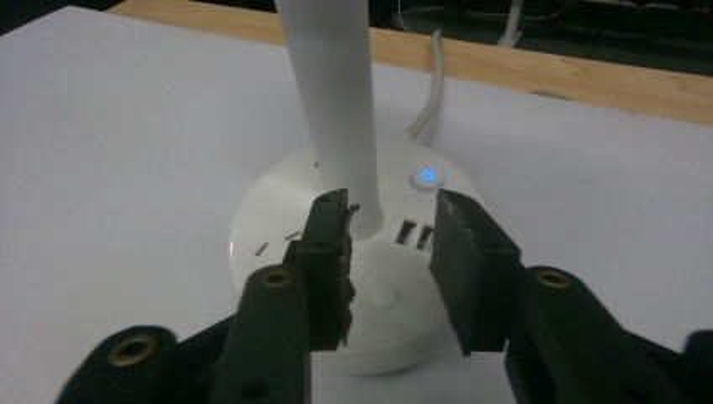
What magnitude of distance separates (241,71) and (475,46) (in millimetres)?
219

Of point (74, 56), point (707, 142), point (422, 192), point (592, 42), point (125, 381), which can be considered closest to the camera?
point (125, 381)

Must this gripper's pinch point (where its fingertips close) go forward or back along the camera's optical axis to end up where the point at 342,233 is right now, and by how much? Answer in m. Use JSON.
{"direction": "back", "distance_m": 0.030}

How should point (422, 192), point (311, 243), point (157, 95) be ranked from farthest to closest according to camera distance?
point (157, 95) > point (422, 192) > point (311, 243)

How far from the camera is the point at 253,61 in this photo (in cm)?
32.2

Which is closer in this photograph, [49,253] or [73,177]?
[49,253]

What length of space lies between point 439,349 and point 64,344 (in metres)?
0.168

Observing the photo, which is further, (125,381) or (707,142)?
(707,142)

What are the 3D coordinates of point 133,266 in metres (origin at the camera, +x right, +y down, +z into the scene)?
(-0.117, 0.034, 0.192)

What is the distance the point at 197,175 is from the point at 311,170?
9.3 centimetres

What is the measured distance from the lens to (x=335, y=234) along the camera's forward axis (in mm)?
80

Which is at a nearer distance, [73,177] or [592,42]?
[73,177]

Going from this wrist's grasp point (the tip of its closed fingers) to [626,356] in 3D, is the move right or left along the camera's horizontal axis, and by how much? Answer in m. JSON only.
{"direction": "right", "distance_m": 0.030}

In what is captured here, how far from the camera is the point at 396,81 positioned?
0.933ft

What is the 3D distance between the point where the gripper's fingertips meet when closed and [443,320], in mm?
48

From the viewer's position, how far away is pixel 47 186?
0.238 meters

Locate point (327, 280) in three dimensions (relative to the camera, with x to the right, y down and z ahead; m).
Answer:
(-0.006, 0.016, 0.075)

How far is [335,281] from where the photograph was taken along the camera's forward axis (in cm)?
7.5

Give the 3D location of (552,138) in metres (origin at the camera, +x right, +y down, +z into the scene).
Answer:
(0.125, -0.040, 0.232)

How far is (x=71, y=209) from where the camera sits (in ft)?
0.729

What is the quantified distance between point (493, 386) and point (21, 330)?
21.6cm

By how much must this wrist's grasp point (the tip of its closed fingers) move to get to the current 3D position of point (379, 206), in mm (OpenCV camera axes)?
(1, -5, 42)

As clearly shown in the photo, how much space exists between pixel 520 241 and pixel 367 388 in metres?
0.103

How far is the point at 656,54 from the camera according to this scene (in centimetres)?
158.0

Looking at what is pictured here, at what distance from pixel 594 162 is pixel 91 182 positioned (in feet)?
1.033

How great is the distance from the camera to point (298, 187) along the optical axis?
17.8 cm

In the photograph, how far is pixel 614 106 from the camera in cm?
27.8
